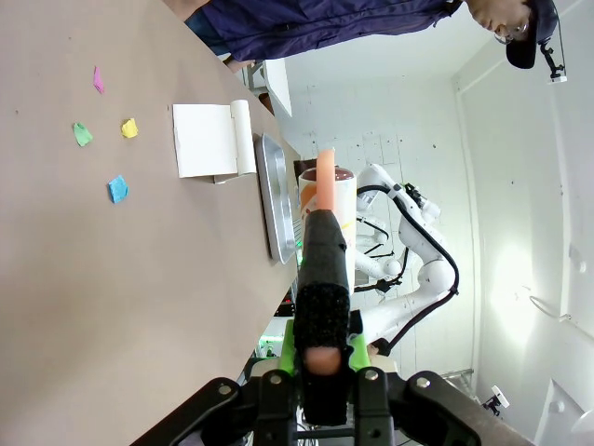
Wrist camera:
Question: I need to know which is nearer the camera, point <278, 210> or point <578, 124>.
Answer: point <278, 210>

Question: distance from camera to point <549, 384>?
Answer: approx. 81.0 inches

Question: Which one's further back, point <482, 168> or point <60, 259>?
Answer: point <482, 168>

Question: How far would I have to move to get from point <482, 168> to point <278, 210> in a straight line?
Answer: approx. 119.5 inches

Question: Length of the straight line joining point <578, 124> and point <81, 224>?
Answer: approx. 100.9 inches

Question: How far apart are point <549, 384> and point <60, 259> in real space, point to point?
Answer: approx. 128.7 inches

